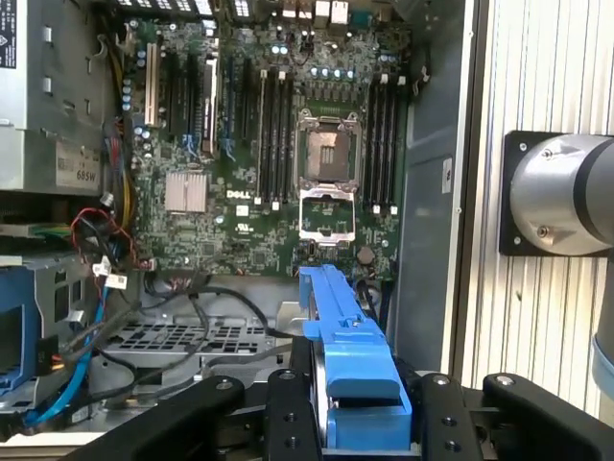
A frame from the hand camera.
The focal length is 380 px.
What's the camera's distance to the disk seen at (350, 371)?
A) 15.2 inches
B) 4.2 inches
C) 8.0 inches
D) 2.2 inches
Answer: B) 4.2 inches
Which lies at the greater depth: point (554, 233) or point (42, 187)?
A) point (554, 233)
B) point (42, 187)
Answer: A) point (554, 233)
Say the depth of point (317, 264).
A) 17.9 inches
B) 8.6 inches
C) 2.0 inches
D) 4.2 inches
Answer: A) 17.9 inches
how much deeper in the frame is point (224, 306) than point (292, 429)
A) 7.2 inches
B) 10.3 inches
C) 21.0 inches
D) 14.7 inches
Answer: D) 14.7 inches
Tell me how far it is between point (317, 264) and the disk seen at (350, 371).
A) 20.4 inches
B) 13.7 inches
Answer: B) 13.7 inches
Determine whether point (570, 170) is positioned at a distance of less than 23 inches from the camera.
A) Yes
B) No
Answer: A) Yes
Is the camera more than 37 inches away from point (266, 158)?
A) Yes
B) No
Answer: B) No
